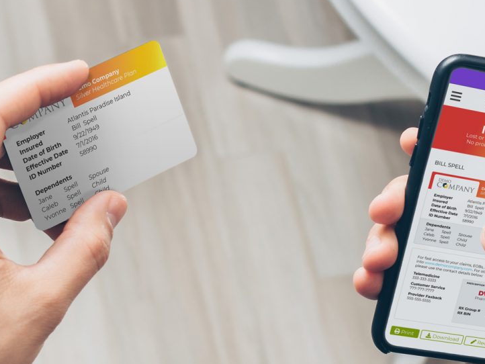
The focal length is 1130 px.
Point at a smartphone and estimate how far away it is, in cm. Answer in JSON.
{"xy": [468, 192], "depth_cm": 53.5}
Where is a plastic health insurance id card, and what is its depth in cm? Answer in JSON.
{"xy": [102, 135], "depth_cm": 52.0}
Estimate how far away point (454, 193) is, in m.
0.536
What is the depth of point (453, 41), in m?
0.562
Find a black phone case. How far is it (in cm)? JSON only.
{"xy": [419, 173], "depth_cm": 53.2}
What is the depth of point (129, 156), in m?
0.527
